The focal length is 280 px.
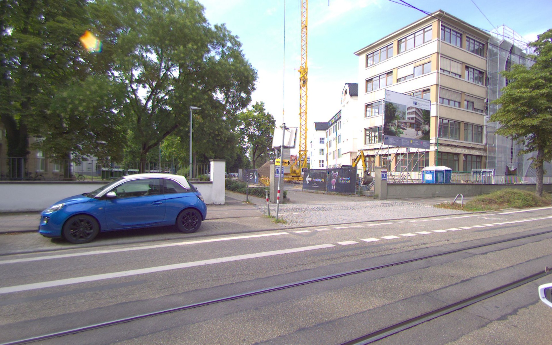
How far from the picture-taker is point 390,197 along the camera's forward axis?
57.7 feet

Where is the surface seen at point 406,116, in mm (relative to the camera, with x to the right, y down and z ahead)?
(8952, -3909, 19741)

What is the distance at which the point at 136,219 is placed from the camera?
6712 millimetres

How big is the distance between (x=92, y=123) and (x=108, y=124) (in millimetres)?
2525

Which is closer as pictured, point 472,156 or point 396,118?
point 396,118

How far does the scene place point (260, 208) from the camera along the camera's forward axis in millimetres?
11200

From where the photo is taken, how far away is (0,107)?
14501 millimetres

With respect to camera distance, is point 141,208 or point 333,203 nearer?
point 141,208

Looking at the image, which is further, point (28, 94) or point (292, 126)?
point (28, 94)

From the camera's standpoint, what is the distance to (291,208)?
11377 millimetres

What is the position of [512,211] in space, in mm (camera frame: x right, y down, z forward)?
(10576, 1604, 12772)

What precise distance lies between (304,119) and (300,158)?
18.8 ft

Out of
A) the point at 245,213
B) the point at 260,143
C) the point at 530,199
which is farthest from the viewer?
the point at 260,143

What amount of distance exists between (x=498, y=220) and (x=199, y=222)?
10.3m

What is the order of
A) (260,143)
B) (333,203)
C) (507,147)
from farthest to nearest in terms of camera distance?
(507,147), (260,143), (333,203)

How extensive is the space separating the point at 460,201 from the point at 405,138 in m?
5.99

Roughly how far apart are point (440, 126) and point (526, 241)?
113ft

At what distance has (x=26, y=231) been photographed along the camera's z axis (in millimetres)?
6902

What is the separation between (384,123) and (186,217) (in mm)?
15287

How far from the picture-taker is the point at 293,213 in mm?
10469

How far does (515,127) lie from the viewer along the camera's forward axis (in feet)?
61.2

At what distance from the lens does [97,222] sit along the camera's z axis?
20.5ft

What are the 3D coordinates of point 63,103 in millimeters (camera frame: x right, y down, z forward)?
(-11087, -3509, 14618)
